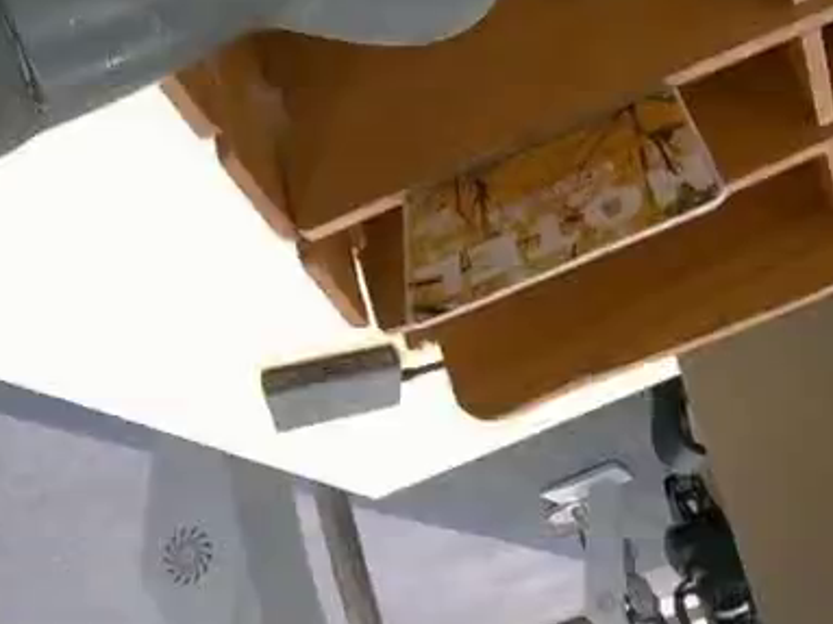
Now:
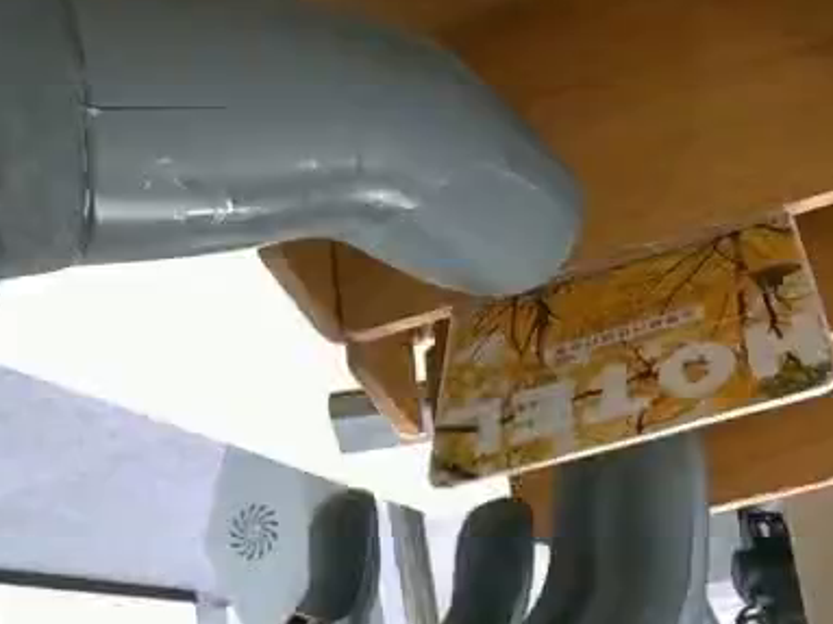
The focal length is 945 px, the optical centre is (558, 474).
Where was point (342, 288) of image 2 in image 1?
[292, 194]
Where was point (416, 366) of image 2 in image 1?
[358, 276]
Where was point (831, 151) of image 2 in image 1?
[684, 36]
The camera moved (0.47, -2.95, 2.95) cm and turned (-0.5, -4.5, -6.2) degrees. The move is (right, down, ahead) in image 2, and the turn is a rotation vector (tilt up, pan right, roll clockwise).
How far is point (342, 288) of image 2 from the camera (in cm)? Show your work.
Same point in image 1: (292, 194)
Lens distortion: small
With the camera's turn undone = (292, 194) rotated by (0.5, 4.5, 6.2) degrees = (401, 167)
Parallax in y = 167 − 288 = -121 px
Pixels from centre = 167 − 474 = -307 px
Depth = (focal length × move down − pixels from centre × move ahead) ÷ parallax = (945 × (-2.95) − (-307) × 2.95) ÷ (-121) = (-2787.75 − (-905.65)) ÷ (-121) = -1882.1 ÷ (-121) = 15.6 cm
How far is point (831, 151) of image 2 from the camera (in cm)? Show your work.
Same point in image 1: (684, 36)
Lens distortion: small
With the camera's turn undone = (684, 36) rotated by (0.5, 4.5, 6.2) degrees = (809, 40)
Parallax in y = 40 − 151 = -111 px
Pixels from centre = 40 − 474 = -434 px
Depth = (focal length × move down − pixels from centre × move ahead) ÷ parallax = (945 × (-2.95) − (-434) × 2.95) ÷ (-111) = (-2787.75 − (-1280.3)) ÷ (-111) = -1507.45 ÷ (-111) = 13.6 cm
